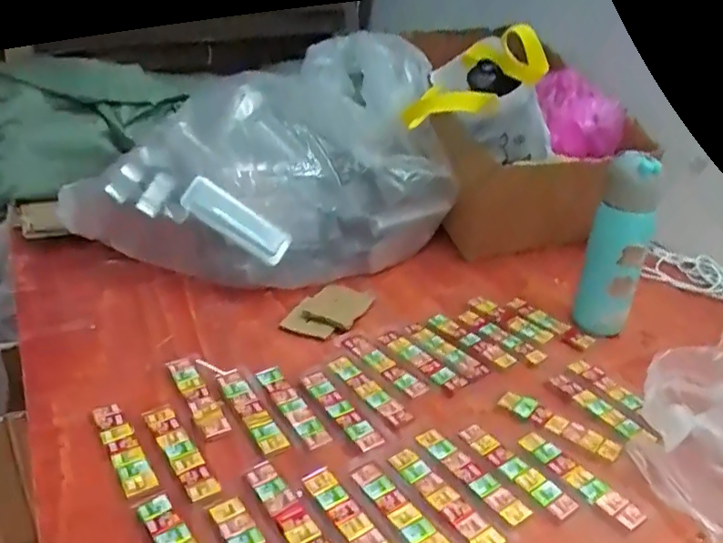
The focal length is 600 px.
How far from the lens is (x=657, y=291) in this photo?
80.8 centimetres

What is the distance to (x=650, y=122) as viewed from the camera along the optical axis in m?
0.946

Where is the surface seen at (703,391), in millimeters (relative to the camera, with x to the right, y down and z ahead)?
(324, 114, 572)

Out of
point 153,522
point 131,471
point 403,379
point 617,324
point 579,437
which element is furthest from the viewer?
point 617,324

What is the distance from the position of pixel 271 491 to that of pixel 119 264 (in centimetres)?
46.5

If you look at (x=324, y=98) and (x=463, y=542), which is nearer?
(x=463, y=542)

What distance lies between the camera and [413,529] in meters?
0.473

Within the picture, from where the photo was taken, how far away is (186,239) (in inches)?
32.14

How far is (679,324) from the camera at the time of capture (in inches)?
30.84

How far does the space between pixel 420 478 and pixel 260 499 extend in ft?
0.443

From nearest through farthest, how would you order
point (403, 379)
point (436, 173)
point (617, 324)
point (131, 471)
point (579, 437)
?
1. point (131, 471)
2. point (579, 437)
3. point (403, 379)
4. point (617, 324)
5. point (436, 173)

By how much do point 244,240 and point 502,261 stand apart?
0.377 m

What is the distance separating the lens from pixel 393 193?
821mm

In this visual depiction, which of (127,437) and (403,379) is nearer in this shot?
(127,437)

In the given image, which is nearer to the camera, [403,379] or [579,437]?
[579,437]

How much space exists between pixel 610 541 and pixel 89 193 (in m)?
0.692

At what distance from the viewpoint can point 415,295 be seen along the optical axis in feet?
2.689

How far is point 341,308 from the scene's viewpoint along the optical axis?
2.460 ft

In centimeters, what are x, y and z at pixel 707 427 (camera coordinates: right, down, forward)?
(30.7, 13.9, 53.6)

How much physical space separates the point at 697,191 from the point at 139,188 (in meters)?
0.822

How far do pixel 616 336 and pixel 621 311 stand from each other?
0.032 m

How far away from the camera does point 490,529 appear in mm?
476

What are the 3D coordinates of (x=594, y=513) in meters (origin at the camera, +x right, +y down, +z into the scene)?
(0.195, 0.202, 0.504)
